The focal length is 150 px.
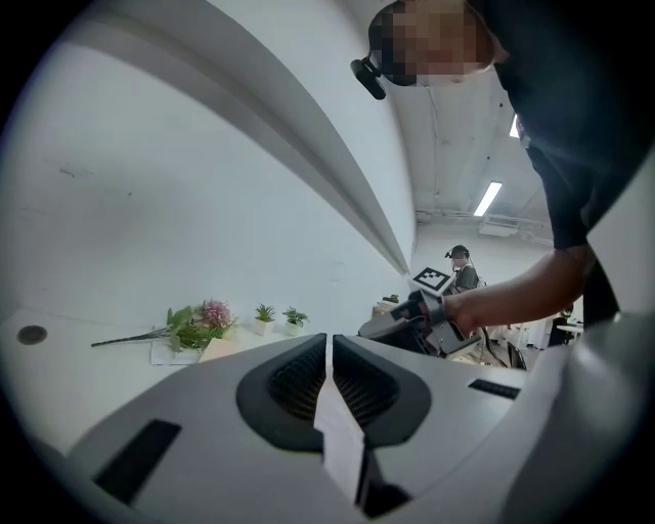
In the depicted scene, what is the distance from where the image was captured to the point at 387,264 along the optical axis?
202.4 cm

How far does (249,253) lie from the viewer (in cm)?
42.9

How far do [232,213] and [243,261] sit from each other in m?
0.139

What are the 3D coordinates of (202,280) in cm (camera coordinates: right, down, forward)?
(-32.1, 5.4, 32.0)

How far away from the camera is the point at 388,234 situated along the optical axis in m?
1.481

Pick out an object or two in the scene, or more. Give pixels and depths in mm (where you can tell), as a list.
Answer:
- bare forearm (522, 291)
- pink flower spray (200, 323): 270 mm
- dark round grommet (31, 335)

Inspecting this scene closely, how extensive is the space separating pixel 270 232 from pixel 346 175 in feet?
1.624

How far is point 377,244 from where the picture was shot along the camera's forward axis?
4.912ft

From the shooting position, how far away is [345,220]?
0.907 metres

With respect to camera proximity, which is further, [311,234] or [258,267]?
[311,234]

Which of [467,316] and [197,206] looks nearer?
[467,316]

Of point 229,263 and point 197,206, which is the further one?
point 229,263

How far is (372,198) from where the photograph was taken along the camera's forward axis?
2.926ft

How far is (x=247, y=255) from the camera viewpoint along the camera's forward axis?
0.423m

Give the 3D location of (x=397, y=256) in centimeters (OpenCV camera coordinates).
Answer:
(108.2, -5.0, 237.3)

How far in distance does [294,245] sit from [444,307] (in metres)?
0.510

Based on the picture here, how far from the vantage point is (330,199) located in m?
0.748

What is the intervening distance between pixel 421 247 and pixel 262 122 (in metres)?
4.805
